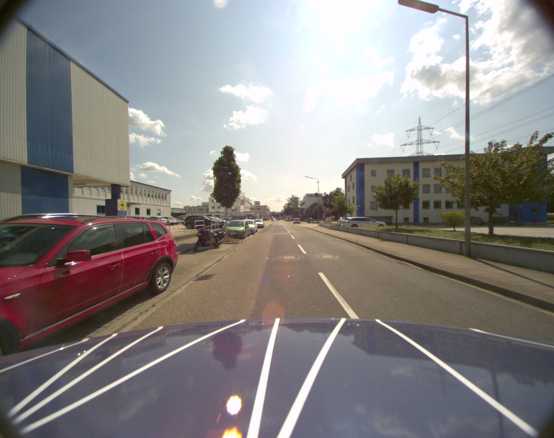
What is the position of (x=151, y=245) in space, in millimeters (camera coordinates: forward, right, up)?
(4102, -2675, -515)

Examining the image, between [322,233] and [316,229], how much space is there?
140 inches

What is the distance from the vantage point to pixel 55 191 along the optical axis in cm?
1046

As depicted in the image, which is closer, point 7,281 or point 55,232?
point 7,281

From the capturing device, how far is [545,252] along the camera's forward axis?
494 cm

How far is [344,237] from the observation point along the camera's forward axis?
13000 millimetres

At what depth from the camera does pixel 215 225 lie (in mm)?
22303

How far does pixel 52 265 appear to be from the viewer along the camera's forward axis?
2337mm

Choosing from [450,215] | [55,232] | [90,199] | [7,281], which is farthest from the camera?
[90,199]

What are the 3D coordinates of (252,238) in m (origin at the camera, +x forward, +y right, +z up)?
(16.55, -2.14, -1.48)

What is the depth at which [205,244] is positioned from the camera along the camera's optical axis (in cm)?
959

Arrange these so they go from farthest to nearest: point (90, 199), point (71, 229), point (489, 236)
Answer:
point (90, 199), point (489, 236), point (71, 229)

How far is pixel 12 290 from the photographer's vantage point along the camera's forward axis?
199cm

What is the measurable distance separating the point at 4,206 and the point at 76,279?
11.3 meters

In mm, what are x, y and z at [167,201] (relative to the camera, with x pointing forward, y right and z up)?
(43375, -24583, 4433)

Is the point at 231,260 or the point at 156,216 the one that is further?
the point at 156,216

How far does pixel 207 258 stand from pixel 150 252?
4581 millimetres

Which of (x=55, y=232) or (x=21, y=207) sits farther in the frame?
(x=21, y=207)

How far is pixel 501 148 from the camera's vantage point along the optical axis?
8294 mm

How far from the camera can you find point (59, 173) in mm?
10401

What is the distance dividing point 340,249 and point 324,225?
63.5 feet

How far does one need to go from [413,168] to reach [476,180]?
109ft

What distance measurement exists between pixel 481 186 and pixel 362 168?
99.1ft
